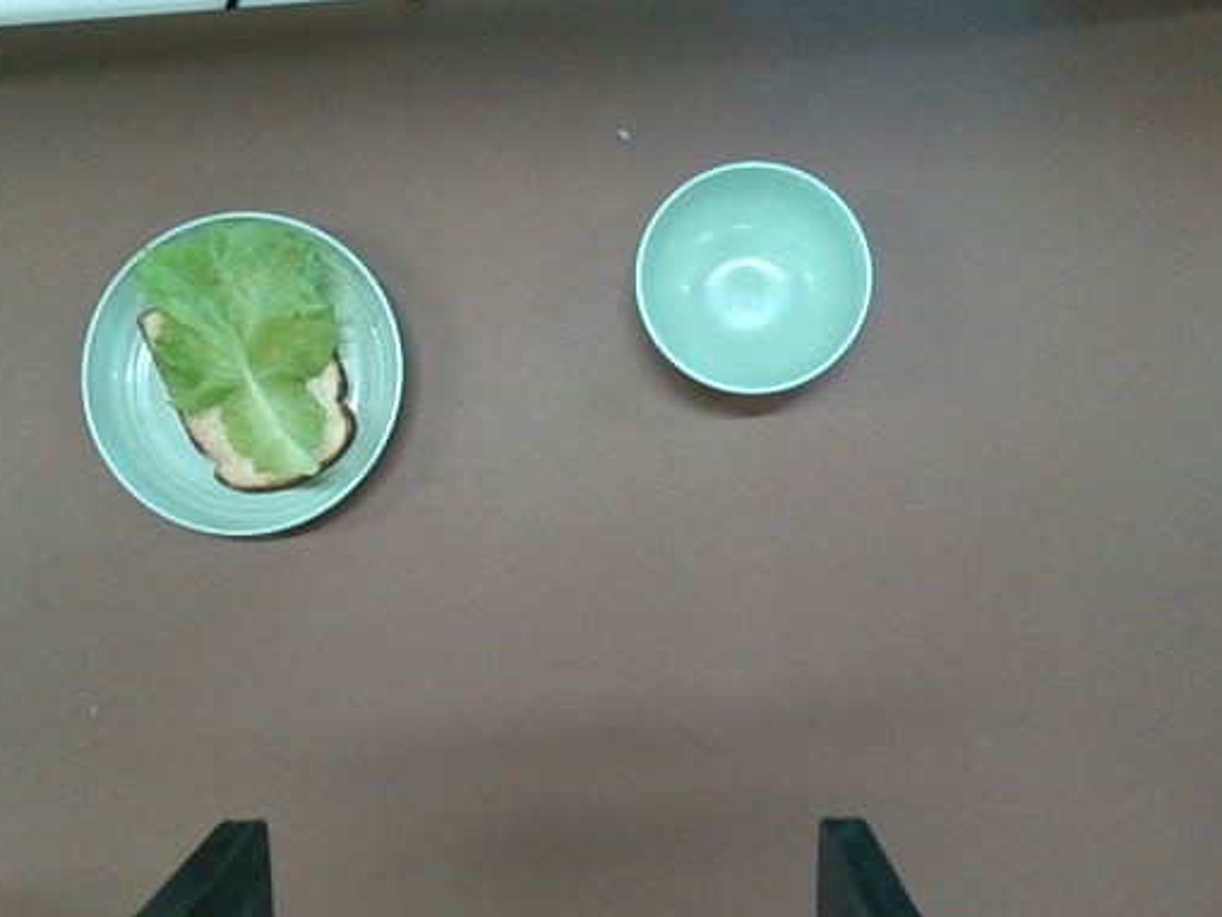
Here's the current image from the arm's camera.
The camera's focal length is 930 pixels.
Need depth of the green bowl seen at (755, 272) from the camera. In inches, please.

22.6 in.

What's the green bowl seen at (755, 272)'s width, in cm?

13.4 cm.

